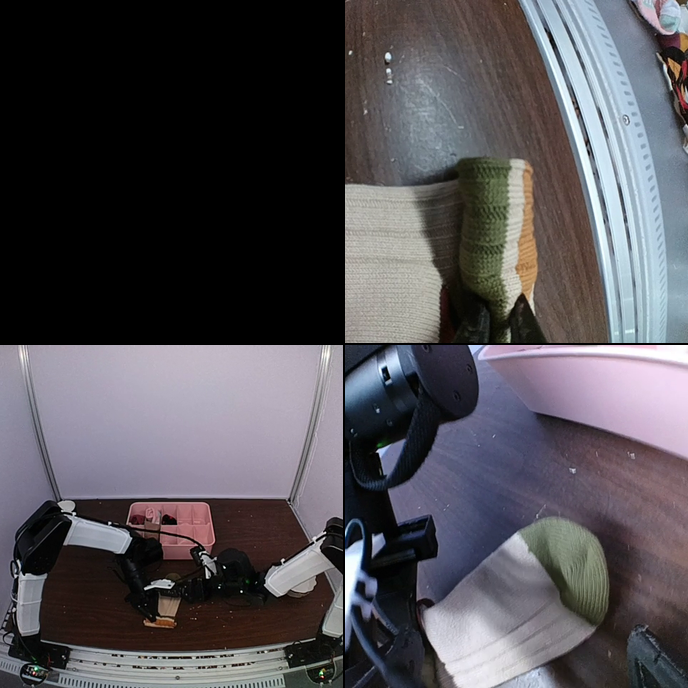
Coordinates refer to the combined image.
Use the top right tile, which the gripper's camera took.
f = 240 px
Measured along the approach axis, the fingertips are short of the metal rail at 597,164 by 9.3cm.
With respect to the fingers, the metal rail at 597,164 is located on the right.
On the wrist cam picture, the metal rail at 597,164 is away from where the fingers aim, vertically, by 2.8cm up.
